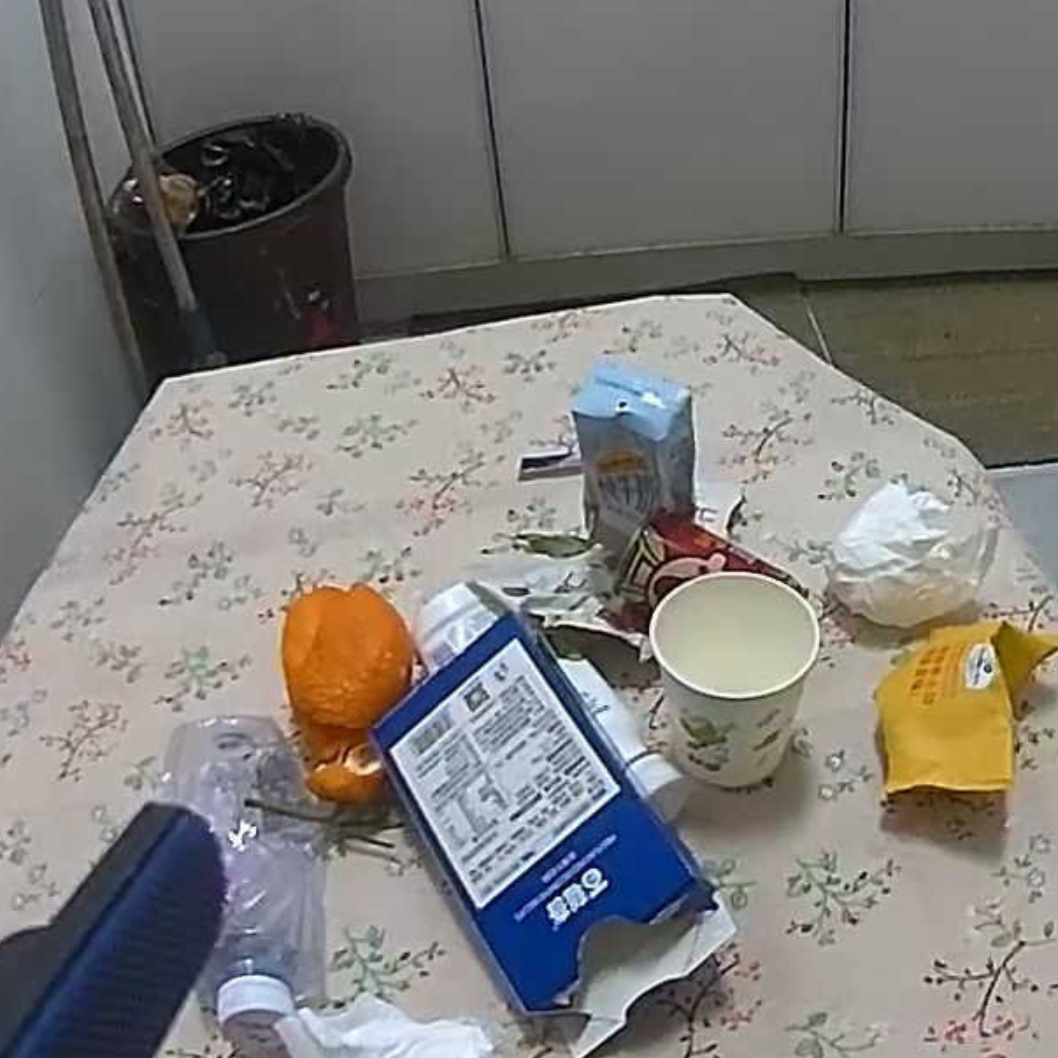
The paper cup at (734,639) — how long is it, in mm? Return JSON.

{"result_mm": 93}

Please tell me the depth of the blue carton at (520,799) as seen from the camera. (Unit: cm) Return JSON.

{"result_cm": 42.7}

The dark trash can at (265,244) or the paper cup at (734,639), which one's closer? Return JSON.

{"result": "paper cup"}

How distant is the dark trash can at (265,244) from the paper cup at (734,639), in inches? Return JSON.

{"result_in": 27.5}

